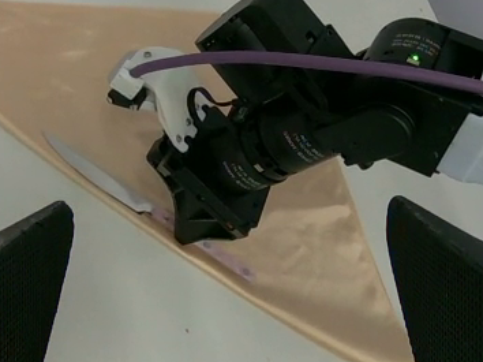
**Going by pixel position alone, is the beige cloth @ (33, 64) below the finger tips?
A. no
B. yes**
A

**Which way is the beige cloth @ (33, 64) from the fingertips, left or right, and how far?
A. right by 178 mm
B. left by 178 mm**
B

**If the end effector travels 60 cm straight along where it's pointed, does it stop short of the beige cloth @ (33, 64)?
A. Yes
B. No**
B

